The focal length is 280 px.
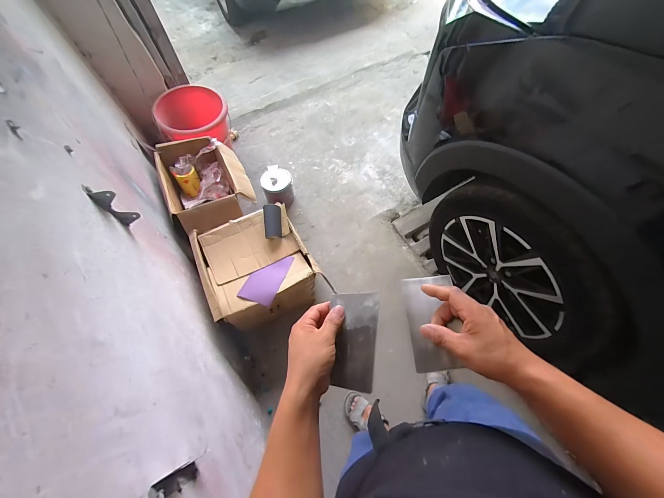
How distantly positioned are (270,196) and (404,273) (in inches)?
33.05

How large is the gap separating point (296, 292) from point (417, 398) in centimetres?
65.4

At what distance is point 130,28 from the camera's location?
131.2 centimetres

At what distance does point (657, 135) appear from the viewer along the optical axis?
56.0 centimetres

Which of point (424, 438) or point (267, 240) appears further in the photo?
point (267, 240)

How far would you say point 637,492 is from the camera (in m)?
0.24

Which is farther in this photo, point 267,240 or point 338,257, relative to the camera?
point 338,257

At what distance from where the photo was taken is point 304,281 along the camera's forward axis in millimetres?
1090

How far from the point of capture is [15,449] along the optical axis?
0.30 metres

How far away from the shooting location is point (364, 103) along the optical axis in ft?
6.75

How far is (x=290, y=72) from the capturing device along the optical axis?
2.29m

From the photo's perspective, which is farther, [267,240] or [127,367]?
[267,240]

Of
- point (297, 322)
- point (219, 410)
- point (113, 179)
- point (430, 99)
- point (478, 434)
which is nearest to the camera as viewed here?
point (478, 434)

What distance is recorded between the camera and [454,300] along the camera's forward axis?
353mm

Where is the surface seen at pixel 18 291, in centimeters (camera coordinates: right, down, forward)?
(-43.7, 5.9, 39.5)

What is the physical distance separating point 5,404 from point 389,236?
1.44 m

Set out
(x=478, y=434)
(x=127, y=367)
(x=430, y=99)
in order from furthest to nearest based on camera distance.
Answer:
(x=430, y=99) > (x=127, y=367) > (x=478, y=434)

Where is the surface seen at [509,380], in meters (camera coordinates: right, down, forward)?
(0.197, 0.145, 0.313)

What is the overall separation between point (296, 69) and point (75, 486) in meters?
2.60

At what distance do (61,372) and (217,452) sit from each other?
0.44m

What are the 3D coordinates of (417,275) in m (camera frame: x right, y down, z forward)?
(0.438, 0.136, 1.444)

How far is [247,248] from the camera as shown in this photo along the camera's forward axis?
46.72 inches

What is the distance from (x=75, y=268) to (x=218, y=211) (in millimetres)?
753
